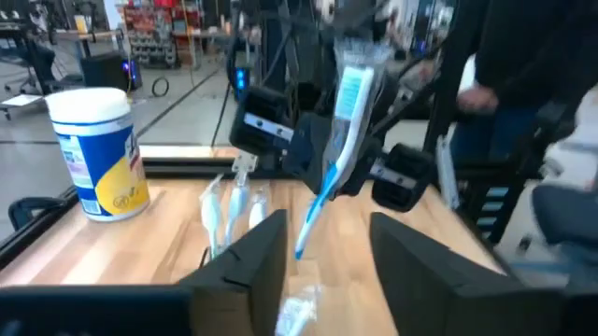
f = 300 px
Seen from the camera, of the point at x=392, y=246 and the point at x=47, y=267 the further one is the point at x=47, y=267.
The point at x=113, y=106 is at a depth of 48.9 centimeters.
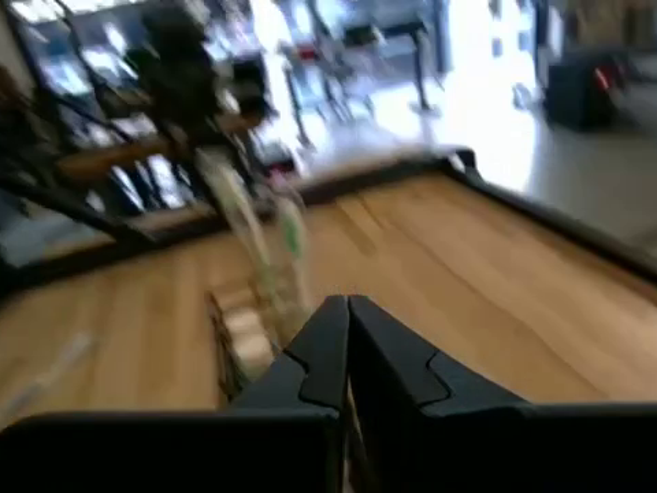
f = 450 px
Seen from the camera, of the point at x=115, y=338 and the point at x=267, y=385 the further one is the point at x=115, y=338.
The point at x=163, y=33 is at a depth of 44.9 centimeters.
